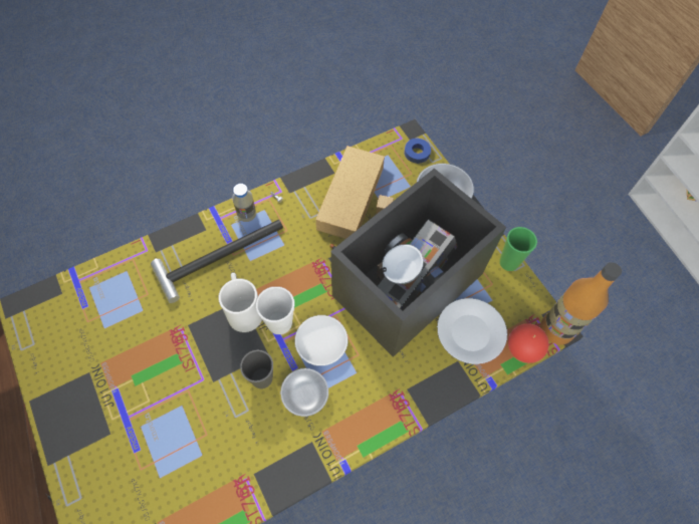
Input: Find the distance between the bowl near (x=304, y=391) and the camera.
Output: roughly 1.24 m
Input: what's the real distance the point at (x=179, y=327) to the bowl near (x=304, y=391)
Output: roughly 0.32 m
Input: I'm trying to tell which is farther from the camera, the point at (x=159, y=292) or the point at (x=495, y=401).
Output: the point at (x=495, y=401)
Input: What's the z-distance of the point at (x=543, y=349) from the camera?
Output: roughly 1.23 m
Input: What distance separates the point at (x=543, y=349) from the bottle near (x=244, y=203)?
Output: roughly 0.74 m
